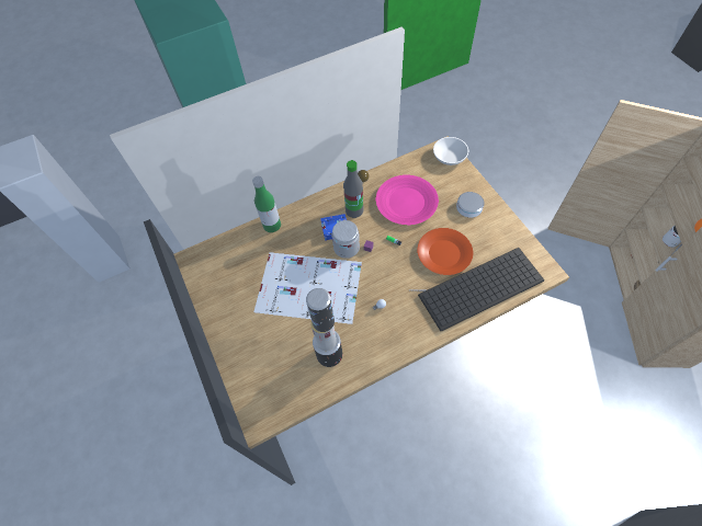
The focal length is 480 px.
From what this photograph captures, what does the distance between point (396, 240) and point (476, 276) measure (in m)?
0.270

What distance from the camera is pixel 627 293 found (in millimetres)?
2320

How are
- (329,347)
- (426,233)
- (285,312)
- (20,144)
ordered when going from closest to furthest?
(329,347) < (285,312) < (426,233) < (20,144)

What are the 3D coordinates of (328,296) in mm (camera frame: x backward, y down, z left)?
(-1035, 72, 48)

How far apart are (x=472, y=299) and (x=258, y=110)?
989 mm

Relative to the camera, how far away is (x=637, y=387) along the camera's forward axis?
2.113m

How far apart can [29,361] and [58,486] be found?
2.044 ft

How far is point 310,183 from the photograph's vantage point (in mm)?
2168

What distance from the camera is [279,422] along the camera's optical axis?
50.26 inches

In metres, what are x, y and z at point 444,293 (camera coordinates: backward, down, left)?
(-1.425, 0.089, -0.277)

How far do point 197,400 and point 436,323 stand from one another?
1286mm

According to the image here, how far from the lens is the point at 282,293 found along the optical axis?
1.465 metres

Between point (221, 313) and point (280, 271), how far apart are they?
0.720 feet

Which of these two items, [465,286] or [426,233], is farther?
[426,233]

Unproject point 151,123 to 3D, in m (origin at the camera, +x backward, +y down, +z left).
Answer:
(-1.552, -0.450, 0.641)

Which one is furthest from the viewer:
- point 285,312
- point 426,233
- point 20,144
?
point 20,144

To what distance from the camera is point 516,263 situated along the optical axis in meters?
1.468

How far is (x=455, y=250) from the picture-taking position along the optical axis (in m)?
1.511

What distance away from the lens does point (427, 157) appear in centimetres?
171.0

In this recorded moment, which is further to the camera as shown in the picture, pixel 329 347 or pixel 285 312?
pixel 285 312

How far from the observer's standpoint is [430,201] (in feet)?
5.251

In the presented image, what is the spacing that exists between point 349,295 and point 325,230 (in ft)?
0.759

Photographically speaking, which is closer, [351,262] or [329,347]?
[329,347]
